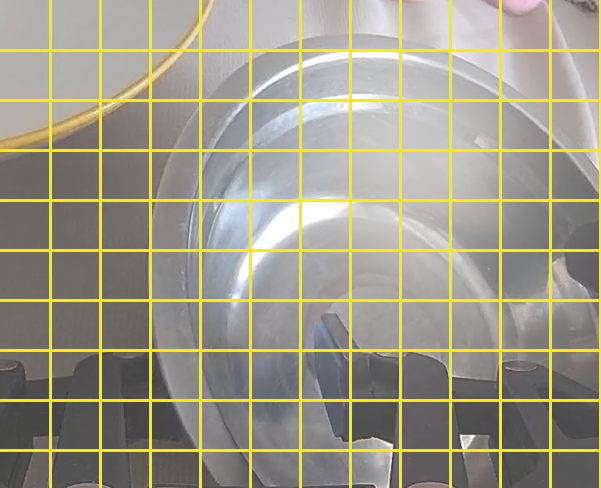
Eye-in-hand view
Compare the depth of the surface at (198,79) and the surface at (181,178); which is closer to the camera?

the surface at (181,178)

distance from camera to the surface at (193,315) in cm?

11.1 centimeters

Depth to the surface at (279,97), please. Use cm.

14.4 centimeters

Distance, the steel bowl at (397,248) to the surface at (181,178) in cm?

9.2 centimeters

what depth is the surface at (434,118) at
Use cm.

17.8 centimeters

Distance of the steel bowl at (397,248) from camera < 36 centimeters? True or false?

true

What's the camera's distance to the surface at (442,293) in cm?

19.0 centimeters

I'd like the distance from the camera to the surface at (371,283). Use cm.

18.2 centimeters

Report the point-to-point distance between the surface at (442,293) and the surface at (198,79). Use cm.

11.8 centimeters

